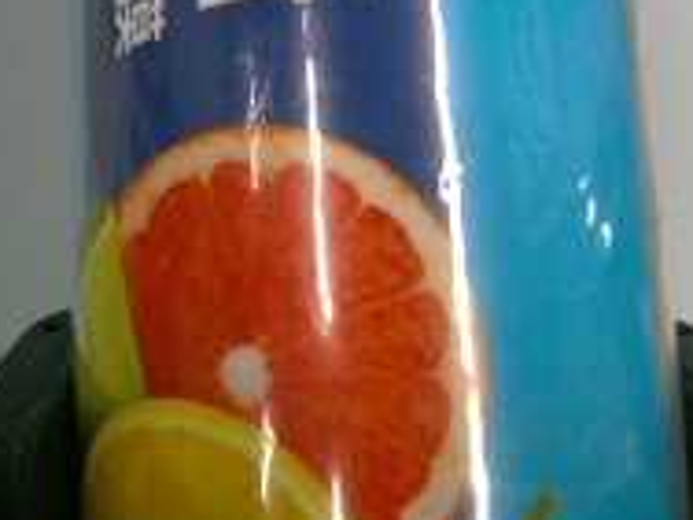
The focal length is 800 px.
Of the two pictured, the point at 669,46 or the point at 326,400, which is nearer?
the point at 326,400

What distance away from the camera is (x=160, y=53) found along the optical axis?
70 millimetres

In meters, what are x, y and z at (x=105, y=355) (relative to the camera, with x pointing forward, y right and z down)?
(0.071, -0.022, 0.009)

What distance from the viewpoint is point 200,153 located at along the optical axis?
0.224 feet

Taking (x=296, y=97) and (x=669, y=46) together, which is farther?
(x=669, y=46)

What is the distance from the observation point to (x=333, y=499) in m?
0.06

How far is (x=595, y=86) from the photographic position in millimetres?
75

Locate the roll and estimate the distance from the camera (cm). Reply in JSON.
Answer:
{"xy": [374, 418], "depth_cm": 6.3}

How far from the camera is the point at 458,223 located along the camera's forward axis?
0.07 m

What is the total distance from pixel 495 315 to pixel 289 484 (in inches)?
0.85

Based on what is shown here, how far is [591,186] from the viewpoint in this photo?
0.241 ft

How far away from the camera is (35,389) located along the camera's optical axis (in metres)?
0.07

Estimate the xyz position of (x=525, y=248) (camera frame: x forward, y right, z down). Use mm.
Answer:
(69, 15, -1)

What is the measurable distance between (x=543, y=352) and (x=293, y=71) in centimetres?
3.1

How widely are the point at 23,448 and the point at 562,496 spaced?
45 mm

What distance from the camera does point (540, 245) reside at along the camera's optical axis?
69mm

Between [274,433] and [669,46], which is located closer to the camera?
[274,433]
